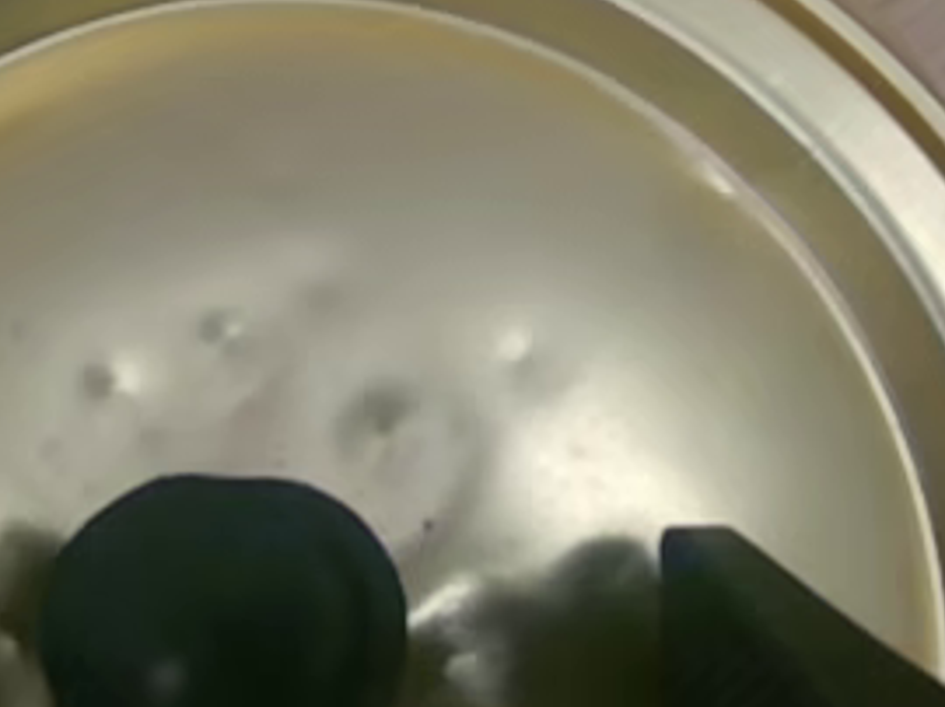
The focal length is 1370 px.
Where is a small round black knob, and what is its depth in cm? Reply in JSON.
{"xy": [229, 628], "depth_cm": 10.1}
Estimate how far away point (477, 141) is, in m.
0.142
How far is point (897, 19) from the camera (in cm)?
21.1
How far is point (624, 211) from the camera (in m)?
0.139
